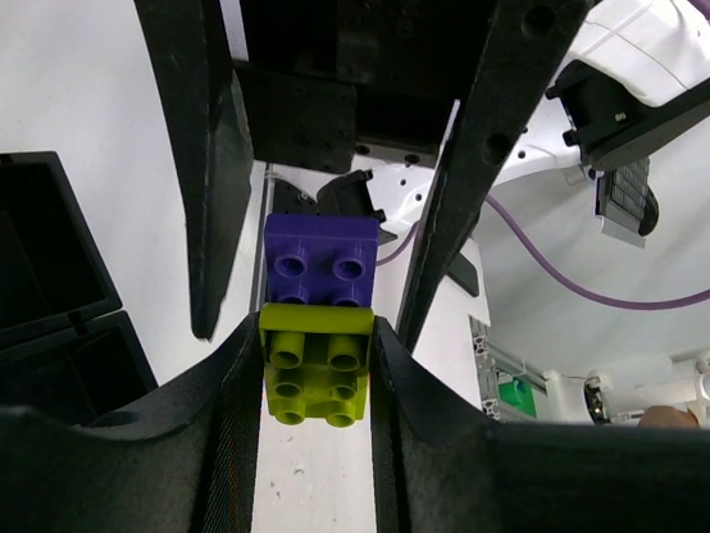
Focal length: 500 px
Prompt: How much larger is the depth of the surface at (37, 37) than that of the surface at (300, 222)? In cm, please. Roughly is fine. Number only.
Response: 31

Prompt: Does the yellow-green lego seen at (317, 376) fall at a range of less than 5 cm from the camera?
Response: No.

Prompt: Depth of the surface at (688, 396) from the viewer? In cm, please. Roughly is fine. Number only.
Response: 94

